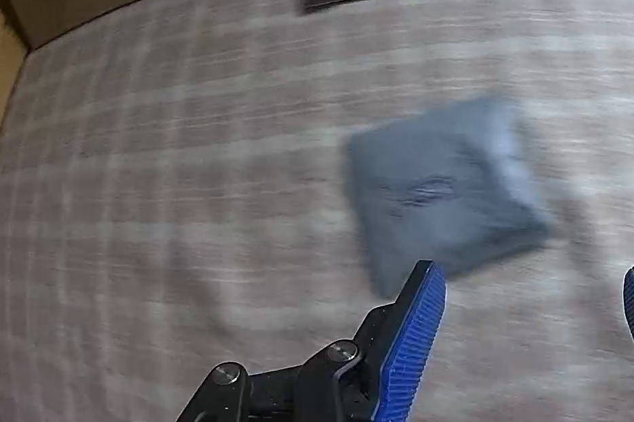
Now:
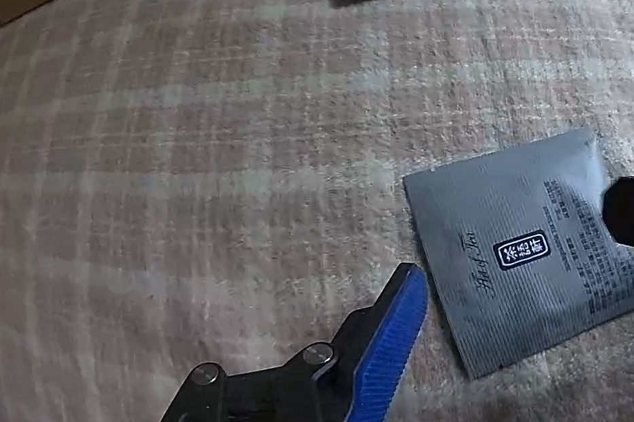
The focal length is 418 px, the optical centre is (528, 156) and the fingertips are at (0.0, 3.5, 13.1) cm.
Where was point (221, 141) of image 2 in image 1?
[214, 123]
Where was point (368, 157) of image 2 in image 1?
[319, 126]
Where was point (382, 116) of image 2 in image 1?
[332, 95]
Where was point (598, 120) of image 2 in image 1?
[511, 87]
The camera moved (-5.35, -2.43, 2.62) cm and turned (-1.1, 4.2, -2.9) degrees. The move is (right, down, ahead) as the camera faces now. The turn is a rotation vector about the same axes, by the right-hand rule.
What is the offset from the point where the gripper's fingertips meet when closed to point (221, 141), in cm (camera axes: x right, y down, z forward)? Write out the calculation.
Same point in image 1: (214, 123)
Lens distortion: too large to triangulate
Depth: about 13.9 cm
Right of the camera: about -12.7 cm
Down from the camera: about -0.6 cm
From the fingertips = (right, down, depth) - fingertips = (-12.7, -0.6, 13.9) - (0.0, 3.5, 13.1) = (-12.7, -4.1, 0.8) cm
Between the fingers? no
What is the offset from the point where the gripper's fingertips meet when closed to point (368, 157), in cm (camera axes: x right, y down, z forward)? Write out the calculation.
Same point in image 1: (319, 126)
Lens distortion: too large to triangulate
Depth: about 15.4 cm
Right of the camera: about -6.2 cm
Down from the camera: about 0.0 cm
From the fingertips = (right, down, depth) - fingertips = (-6.2, 0.0, 15.4) - (0.0, 3.5, 13.1) = (-6.2, -3.5, 2.3) cm
Between the fingers? no
